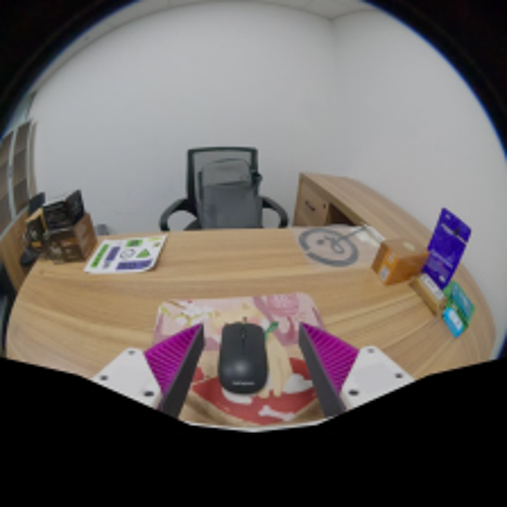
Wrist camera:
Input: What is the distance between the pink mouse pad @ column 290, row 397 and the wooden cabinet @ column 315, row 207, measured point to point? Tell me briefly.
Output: roughly 1001 millimetres
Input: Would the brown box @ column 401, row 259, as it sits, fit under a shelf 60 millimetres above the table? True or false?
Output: False
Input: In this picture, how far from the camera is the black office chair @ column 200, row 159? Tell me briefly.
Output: 1036 millimetres.
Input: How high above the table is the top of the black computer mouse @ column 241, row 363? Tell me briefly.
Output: Its top is 35 millimetres up.
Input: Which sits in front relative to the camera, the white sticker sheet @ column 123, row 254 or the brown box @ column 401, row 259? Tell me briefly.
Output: It's the brown box.
